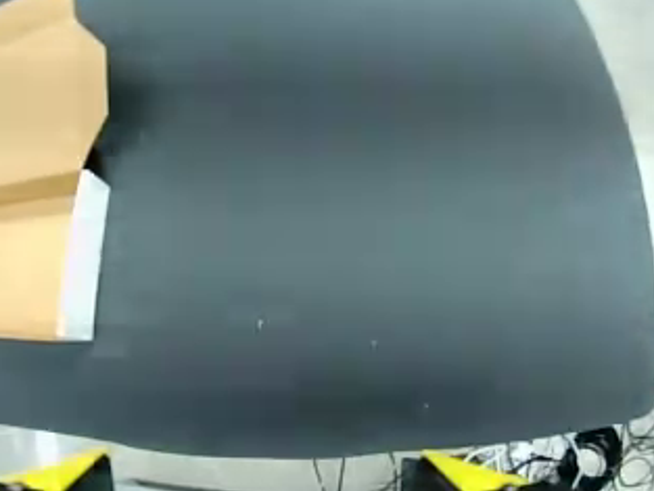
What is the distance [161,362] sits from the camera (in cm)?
32.7

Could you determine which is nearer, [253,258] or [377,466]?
[253,258]

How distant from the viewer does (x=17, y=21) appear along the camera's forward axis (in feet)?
0.95

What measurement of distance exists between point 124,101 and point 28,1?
14.6cm

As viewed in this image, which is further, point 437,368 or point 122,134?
point 122,134

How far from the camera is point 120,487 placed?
921 mm

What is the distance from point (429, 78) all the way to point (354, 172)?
115 millimetres

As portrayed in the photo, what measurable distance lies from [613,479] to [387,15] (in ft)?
4.17

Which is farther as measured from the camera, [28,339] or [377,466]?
[377,466]

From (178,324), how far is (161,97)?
216 mm

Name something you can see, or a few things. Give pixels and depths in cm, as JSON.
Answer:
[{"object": "box", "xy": [21, 195], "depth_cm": 35.2}]

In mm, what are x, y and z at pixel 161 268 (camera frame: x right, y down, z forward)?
(-136, 18, 343)

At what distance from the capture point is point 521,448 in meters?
0.96

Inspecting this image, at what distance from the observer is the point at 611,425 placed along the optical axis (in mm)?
291

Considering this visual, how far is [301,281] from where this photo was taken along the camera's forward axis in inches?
13.07

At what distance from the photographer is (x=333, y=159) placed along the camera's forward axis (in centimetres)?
35.1

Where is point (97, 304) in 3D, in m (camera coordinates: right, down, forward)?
(-0.199, 0.049, 0.342)

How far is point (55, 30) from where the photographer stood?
0.966 feet
